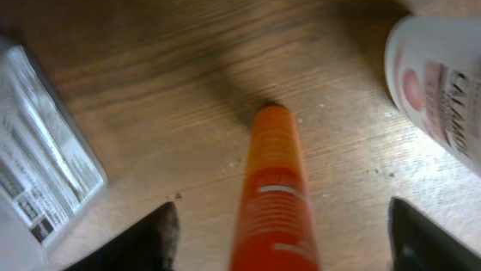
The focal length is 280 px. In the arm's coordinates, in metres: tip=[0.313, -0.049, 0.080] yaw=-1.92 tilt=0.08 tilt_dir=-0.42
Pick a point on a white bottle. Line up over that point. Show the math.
White bottle: at (472, 108)
Spot straight below the gripper: (272, 121)
Gap right in the picture ≈ 0.065 m
Gap up in the picture ≈ 0.037 m
Picture right, in the arm's axes = (cos(yaw), sin(yaw)) = (cos(-1.92), sin(-1.92)) = (-0.342, -0.940)
Picture up, in the arm's axes = (-sin(yaw), cos(yaw)) = (0.940, -0.342)
Move = gap right · picture right + gap up · picture up = 0.065 · (-0.342, -0.940) + 0.037 · (0.940, -0.342) = (0.013, -0.074) m
Goal = tip + move = (0.313, -0.049) + (0.013, -0.074) = (0.326, -0.123) m
Length of the move = √(0.013² + (-0.074)²) = 0.075 m
Already lined up (within 0.02 m)? 0.075 ≥ 0.02, so no
